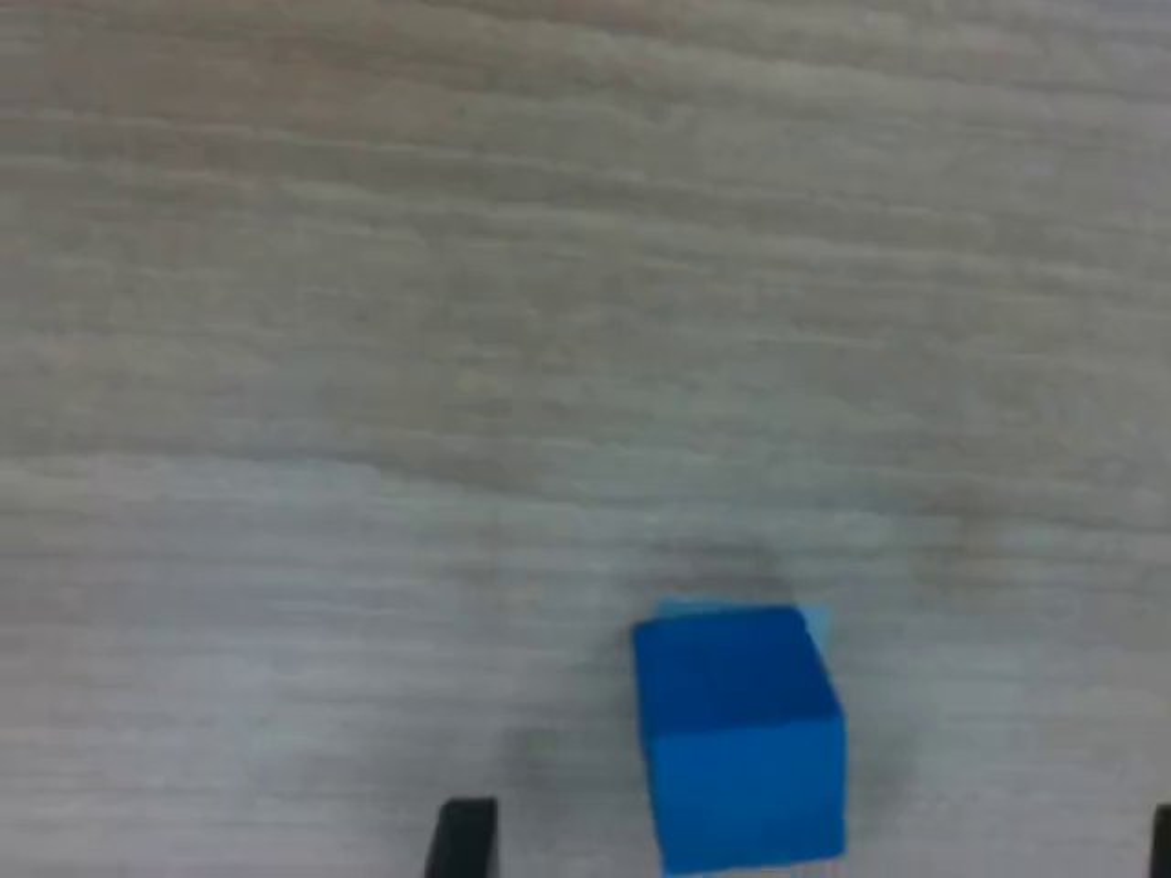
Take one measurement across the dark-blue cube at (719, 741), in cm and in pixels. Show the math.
Actual size ≈ 2.6 cm
Opposite edges: (645, 750), (843, 728)
Size in pixels = sqrt((843 - 645)^2 + (750 - 728)^2) = 199 px
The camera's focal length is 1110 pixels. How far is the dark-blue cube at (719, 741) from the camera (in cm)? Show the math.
Distance = focal length * actual size / size in pixels = 1110 * 2.6 / 199 = 14.5 cm
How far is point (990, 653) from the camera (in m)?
0.173
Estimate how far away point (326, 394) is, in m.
0.148
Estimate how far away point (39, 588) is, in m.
0.158
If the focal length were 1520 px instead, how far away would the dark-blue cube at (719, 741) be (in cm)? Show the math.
Distance = focal length * actual size / size in pixels = 1520 * 2.6 / 199 = 19.9 cm
